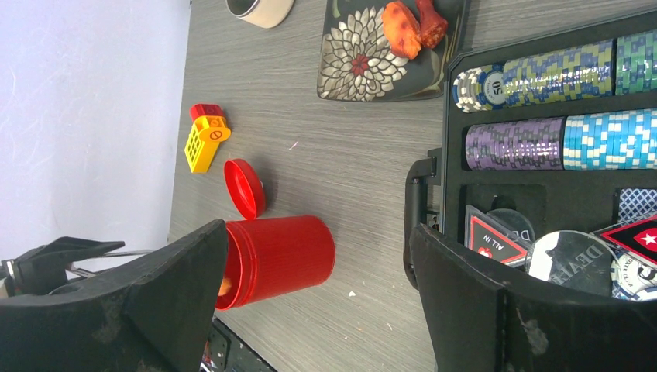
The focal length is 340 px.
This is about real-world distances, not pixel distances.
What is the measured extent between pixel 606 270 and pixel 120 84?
913 mm

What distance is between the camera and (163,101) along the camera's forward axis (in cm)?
84.6

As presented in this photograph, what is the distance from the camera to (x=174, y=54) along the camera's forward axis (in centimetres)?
84.2

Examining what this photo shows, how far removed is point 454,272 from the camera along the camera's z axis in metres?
0.100

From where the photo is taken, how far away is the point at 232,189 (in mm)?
614

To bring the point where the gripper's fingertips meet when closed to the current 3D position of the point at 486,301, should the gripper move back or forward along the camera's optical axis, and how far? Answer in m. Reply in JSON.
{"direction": "back", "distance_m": 0.069}

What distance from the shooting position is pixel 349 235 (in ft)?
1.498

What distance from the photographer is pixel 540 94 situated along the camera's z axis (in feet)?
0.831

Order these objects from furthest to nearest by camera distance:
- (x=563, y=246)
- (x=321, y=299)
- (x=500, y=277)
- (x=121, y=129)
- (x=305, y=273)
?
(x=121, y=129) → (x=321, y=299) → (x=305, y=273) → (x=563, y=246) → (x=500, y=277)

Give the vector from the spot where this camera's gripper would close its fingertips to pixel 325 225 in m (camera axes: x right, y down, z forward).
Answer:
(0.004, 0.033, 0.334)

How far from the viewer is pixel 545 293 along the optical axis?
7.1cm

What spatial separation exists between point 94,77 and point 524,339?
909 millimetres

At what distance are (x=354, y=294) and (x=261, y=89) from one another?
15.00 inches

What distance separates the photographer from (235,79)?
2.134 feet

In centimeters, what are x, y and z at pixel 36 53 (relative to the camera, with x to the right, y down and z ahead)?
(-57.3, -27.2, 65.9)

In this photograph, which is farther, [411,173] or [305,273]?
[305,273]

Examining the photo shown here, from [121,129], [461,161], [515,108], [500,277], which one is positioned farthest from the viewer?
[121,129]

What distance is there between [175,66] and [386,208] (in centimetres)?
71.3

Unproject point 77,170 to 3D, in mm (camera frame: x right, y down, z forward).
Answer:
(-558, -43, 749)

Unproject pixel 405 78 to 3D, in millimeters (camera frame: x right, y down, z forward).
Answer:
(94, -129, 388)

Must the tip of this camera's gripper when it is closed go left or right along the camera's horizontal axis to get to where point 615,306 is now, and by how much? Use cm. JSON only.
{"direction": "right", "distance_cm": 4.3}

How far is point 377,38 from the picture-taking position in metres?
0.417

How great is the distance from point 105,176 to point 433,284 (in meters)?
0.877

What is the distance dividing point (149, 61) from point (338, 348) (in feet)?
2.525

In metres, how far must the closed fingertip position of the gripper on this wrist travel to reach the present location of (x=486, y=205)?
0.211

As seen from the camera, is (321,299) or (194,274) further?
(321,299)
